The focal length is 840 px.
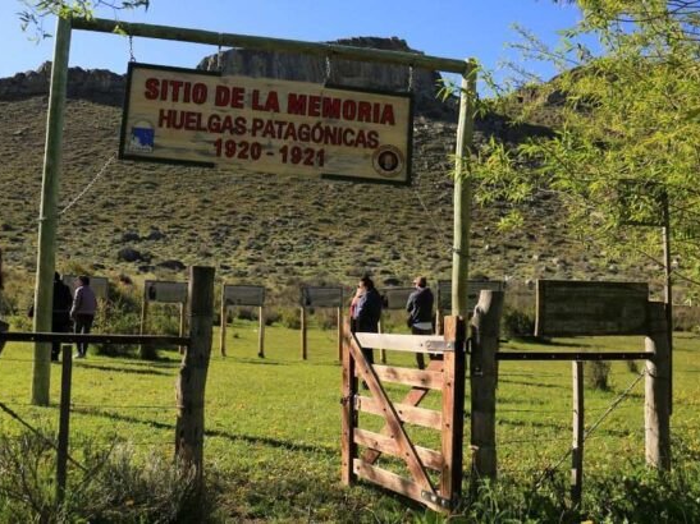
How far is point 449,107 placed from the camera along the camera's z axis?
73260 millimetres

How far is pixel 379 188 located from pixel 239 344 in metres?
34.9

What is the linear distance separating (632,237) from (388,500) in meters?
3.03

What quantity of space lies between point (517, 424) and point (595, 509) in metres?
4.55

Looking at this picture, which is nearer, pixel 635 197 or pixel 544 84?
pixel 635 197

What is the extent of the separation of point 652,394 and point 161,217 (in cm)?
4393

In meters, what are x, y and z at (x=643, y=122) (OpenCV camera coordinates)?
(2.09, -1.00, 6.11)

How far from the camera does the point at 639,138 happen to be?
20.7 feet

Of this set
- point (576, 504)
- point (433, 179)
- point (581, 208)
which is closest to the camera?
point (576, 504)

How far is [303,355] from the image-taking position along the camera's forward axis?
61.8ft

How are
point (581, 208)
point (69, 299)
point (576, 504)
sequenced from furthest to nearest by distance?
point (69, 299)
point (581, 208)
point (576, 504)

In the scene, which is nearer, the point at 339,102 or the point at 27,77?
the point at 339,102

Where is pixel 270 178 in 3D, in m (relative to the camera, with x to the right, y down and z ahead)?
(-5.32, -5.62, 55.97)

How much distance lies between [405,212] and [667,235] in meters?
46.8

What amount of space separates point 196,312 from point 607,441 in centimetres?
530

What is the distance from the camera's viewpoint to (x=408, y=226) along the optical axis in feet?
168

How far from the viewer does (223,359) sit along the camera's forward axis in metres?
17.6

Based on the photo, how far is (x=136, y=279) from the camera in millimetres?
36570

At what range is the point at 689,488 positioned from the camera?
5581 millimetres

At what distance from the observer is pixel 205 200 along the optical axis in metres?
51.4

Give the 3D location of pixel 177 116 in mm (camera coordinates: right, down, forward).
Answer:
(-1729, -1455, 8303)

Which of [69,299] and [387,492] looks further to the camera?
[69,299]

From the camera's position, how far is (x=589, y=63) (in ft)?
19.4
